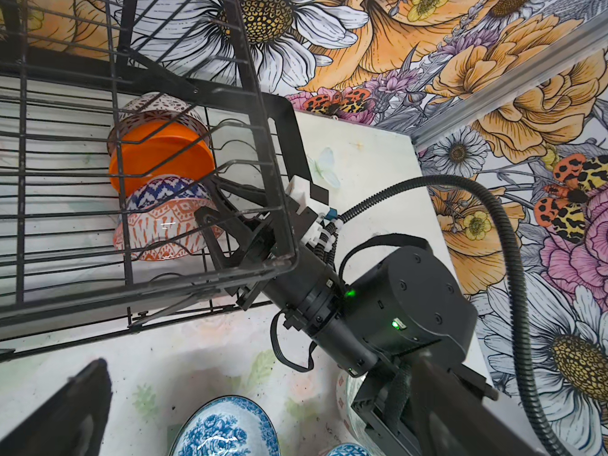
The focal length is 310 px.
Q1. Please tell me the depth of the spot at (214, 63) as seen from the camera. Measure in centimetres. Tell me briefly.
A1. In this image, the depth of the spot at (214, 63) is roughly 44.8 cm.

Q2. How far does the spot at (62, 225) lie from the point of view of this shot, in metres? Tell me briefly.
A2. The spot at (62, 225) sits 0.301 m from the camera.

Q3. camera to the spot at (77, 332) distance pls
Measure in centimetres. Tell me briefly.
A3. From the viewpoint of this photo, the spot at (77, 332) is 29.0 cm away.

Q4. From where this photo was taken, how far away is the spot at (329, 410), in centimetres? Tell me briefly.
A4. In camera coordinates, the spot at (329, 410) has a depth of 44.6 cm.

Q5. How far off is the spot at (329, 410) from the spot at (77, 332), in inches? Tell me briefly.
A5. Measured point to point, the spot at (77, 332) and the spot at (329, 410) are 13.1 in apart.

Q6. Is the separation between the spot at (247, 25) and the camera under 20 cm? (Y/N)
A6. N

